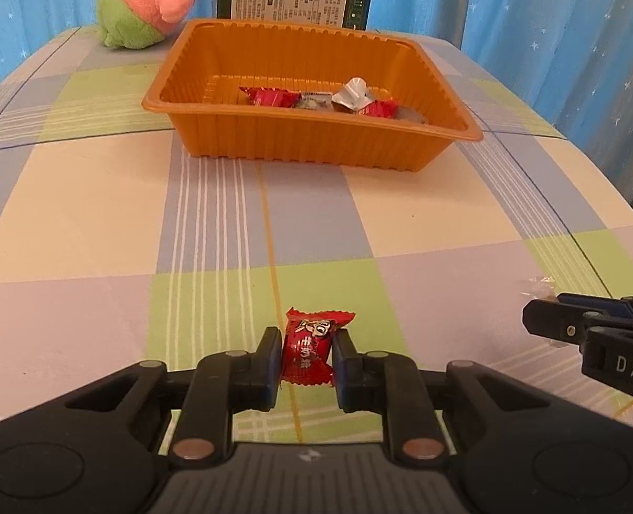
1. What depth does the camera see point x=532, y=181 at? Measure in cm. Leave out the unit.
37.5
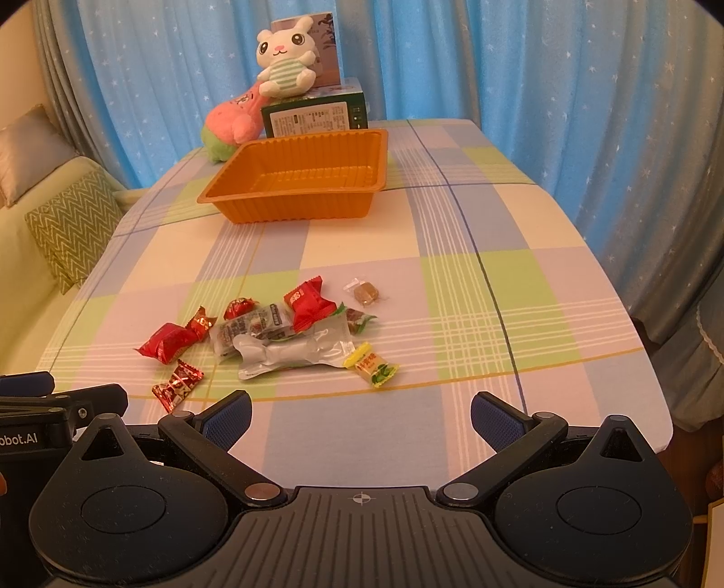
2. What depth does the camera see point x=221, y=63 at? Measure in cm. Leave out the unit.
76.3
